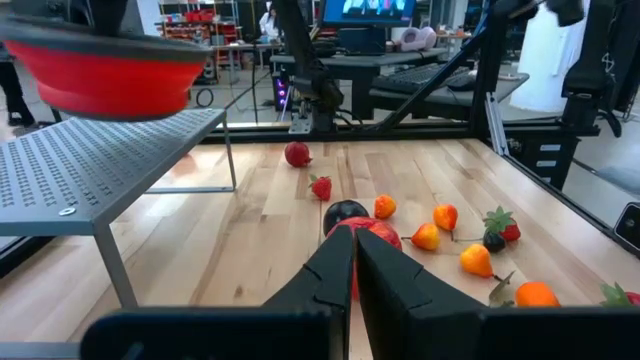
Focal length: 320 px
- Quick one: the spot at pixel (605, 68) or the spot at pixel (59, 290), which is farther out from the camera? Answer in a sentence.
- From the camera's viewpoint, the farther of the spot at pixel (59, 290) and the spot at pixel (605, 68) is the spot at pixel (605, 68).
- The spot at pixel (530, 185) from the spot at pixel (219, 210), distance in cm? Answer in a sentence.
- The spot at pixel (530, 185) and the spot at pixel (219, 210) are 53.8 centimetres apart.
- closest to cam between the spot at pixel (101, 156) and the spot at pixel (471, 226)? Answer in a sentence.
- For the spot at pixel (101, 156) versus the spot at pixel (471, 226), closer to the camera is the spot at pixel (101, 156).
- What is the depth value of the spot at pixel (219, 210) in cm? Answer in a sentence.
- By my estimate, the spot at pixel (219, 210) is 52.3 centimetres from the camera.
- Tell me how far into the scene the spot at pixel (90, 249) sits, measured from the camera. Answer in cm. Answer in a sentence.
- The spot at pixel (90, 249) is at a depth of 43.7 centimetres.
